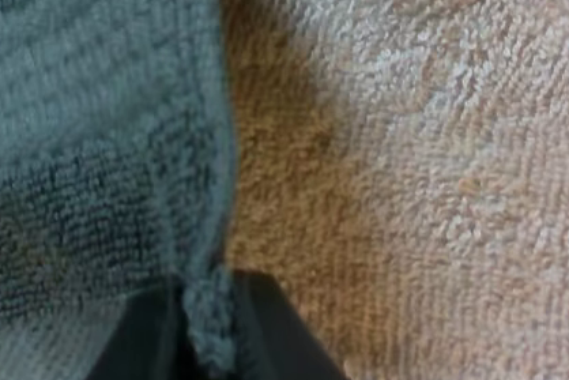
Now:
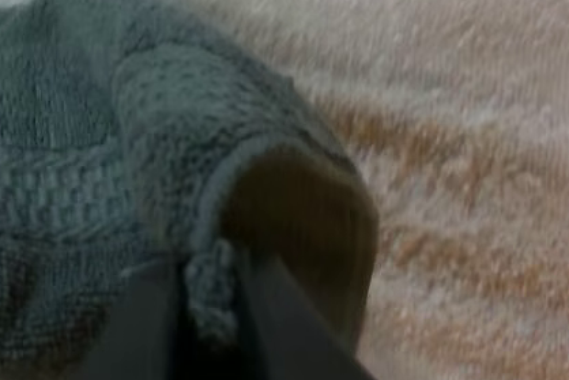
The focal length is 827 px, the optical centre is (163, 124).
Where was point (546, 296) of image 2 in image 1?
out of view
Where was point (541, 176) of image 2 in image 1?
out of view
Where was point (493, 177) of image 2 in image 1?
out of view
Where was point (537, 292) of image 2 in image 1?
out of view
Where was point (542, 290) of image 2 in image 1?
out of view
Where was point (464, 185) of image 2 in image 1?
out of view
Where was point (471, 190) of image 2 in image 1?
out of view
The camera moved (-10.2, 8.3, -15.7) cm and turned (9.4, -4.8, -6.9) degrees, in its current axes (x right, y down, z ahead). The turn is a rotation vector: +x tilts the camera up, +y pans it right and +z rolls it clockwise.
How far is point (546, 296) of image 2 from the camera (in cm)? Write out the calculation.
Same point in image 1: out of view, so can't triangulate
Depth by eye ≈ 31.4 cm
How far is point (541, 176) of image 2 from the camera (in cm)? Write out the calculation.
Same point in image 1: out of view, so can't triangulate
Depth by eye ≈ 31.9 cm
